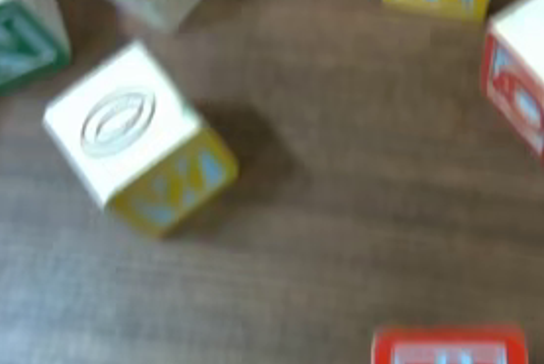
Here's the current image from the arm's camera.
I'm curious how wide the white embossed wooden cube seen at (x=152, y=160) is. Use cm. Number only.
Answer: 3.0
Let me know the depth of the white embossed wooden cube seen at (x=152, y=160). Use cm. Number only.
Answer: 14.5
